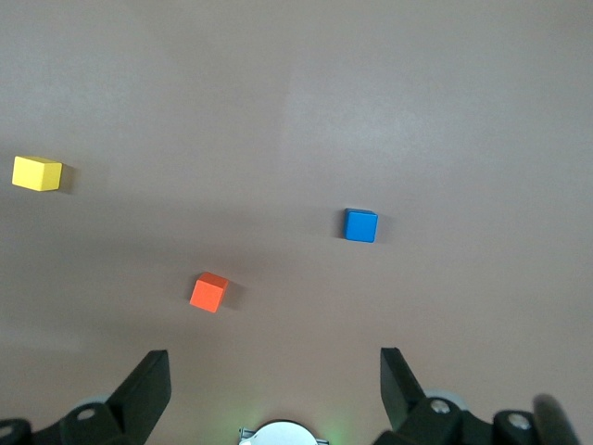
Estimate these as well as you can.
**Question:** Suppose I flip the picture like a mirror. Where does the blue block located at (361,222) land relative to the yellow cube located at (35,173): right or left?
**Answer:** Left.

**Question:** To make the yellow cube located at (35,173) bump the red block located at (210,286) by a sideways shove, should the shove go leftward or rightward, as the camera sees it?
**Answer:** Rightward.

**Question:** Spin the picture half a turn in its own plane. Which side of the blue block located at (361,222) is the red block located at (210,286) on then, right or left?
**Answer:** Right.

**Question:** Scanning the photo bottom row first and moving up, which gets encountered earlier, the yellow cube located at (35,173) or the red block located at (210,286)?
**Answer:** The red block.

